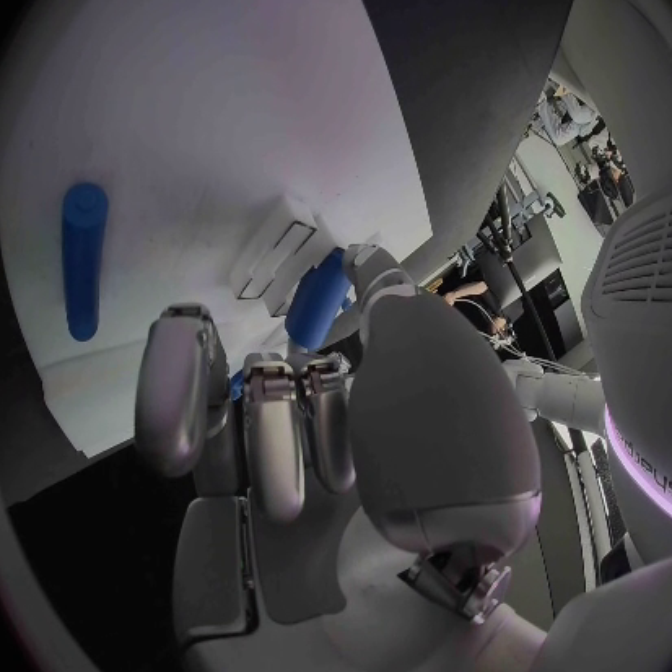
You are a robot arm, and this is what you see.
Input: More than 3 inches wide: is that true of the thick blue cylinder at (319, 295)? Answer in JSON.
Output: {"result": false}
